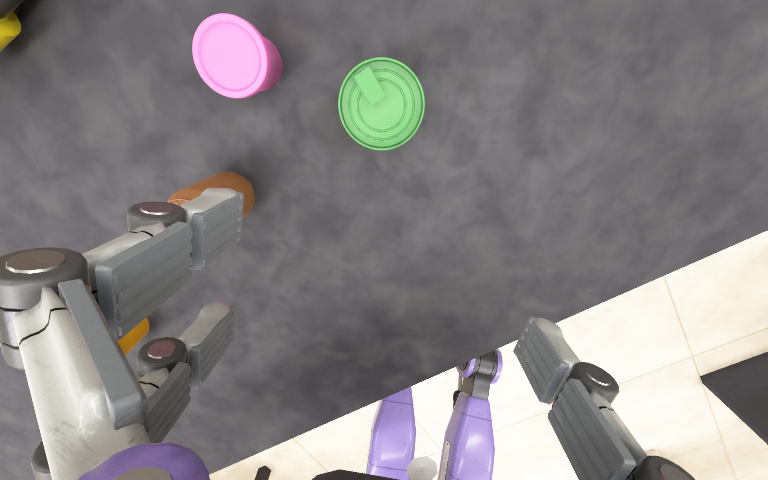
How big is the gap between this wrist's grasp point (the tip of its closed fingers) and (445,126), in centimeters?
25.0

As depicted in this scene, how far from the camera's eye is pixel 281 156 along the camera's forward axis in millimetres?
363

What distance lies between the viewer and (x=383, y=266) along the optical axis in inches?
16.19

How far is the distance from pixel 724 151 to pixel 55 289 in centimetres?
50.9

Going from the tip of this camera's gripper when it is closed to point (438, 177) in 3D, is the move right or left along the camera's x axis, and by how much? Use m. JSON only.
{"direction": "right", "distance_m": 0.059}

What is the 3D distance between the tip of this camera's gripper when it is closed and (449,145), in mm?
248

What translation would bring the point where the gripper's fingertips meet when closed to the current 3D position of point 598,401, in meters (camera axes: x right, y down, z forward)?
(0.069, 0.023, -0.042)

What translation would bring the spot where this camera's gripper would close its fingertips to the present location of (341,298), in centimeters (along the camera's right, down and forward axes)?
(-5.4, 4.6, 27.9)

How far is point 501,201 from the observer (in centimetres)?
37.5

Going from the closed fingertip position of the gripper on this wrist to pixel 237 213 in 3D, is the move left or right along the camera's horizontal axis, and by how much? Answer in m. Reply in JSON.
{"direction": "left", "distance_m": 0.056}

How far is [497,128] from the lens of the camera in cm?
34.5

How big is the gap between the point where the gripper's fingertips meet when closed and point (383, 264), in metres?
0.259

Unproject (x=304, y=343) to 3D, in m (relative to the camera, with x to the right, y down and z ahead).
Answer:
(-0.108, 0.140, 0.461)

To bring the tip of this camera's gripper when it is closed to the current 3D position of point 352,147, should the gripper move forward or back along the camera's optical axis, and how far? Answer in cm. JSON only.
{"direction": "forward", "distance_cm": 20.5}

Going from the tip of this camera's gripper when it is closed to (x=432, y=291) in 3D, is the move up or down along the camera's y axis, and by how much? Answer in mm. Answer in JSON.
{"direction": "down", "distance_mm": 36}

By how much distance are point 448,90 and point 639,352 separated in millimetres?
1627

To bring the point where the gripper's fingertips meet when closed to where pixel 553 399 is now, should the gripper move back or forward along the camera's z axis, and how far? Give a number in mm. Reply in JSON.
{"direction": "back", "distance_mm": 21}

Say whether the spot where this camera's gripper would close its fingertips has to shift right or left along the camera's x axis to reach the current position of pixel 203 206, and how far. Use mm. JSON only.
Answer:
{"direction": "left", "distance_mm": 59}

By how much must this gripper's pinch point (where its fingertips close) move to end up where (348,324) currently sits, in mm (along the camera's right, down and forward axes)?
(-46, 83, 295)

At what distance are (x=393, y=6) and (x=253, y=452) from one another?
647mm
